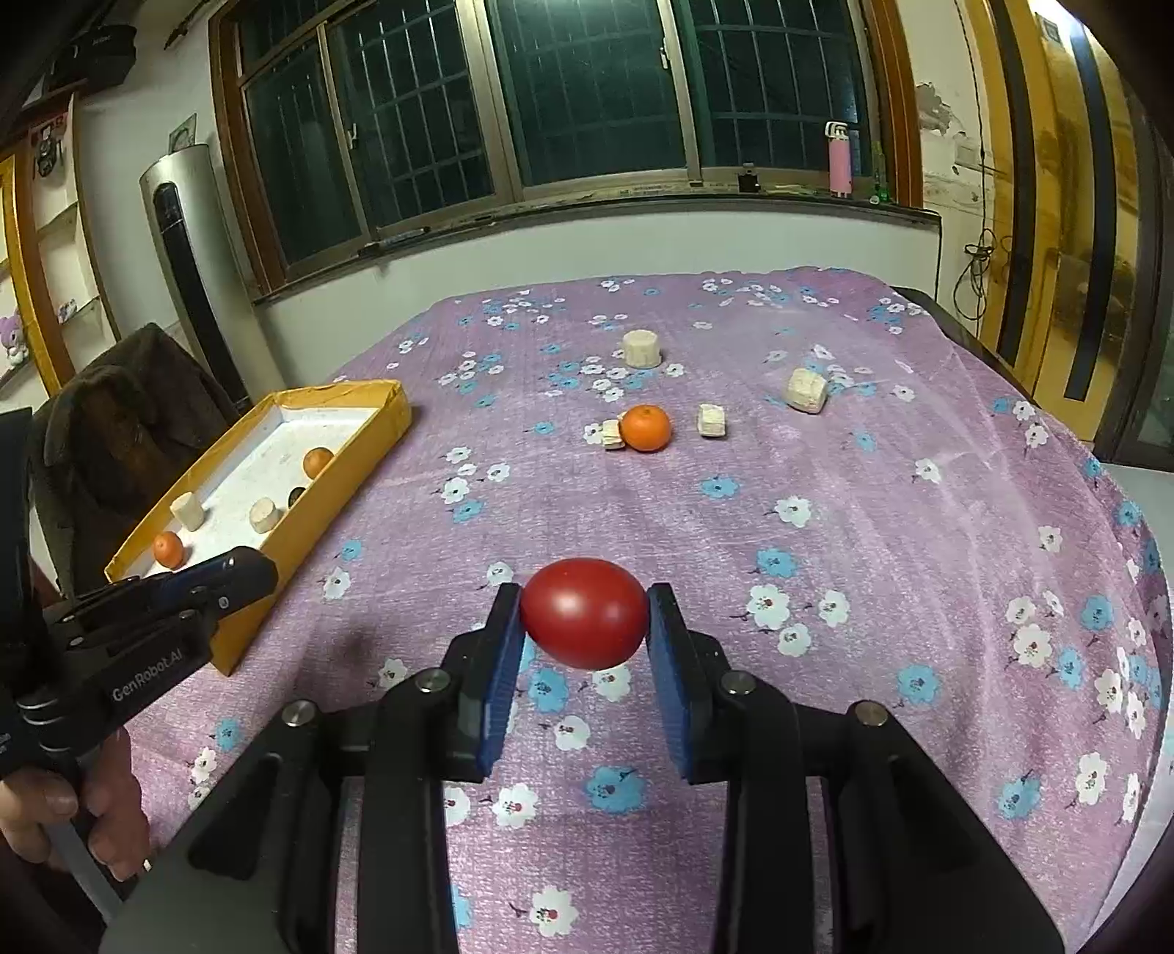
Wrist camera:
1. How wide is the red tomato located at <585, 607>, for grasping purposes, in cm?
2.9
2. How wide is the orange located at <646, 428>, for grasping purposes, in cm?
3.6
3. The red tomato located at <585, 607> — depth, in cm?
9.7
